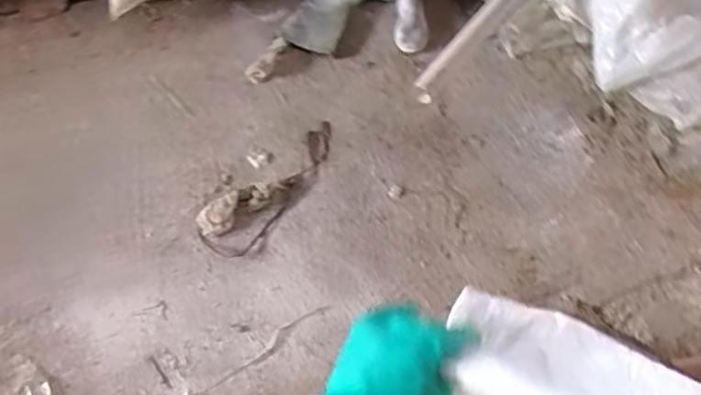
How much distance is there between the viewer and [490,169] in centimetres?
181.0

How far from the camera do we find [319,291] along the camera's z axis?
1.597 m

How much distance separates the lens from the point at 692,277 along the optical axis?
167.7 cm

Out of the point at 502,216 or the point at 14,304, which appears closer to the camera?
the point at 14,304

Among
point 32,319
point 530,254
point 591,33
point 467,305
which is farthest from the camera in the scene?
point 591,33

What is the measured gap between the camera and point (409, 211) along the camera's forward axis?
1704mm

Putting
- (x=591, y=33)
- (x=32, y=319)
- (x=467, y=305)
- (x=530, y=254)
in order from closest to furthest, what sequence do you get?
(x=467, y=305) → (x=32, y=319) → (x=530, y=254) → (x=591, y=33)

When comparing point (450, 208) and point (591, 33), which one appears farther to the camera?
point (591, 33)

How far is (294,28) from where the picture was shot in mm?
2050

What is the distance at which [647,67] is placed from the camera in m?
1.873

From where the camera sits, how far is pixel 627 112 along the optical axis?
1.946m

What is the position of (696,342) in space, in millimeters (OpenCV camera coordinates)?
(834, 348, 1619)

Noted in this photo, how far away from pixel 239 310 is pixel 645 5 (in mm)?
1311

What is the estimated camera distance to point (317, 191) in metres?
1.735

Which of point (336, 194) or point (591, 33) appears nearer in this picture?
point (336, 194)

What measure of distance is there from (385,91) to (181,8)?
672 millimetres

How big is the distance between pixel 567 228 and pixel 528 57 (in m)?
0.571

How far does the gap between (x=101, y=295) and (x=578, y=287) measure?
113.8 centimetres

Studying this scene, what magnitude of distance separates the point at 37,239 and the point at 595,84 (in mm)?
1572

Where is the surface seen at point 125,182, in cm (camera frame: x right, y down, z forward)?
(-56.9, -3.8, 170.0)

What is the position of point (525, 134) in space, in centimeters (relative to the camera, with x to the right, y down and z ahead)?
(48.4, -17.4, 186.0)

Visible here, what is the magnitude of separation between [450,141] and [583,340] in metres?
1.279

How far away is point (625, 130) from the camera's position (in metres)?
1.906
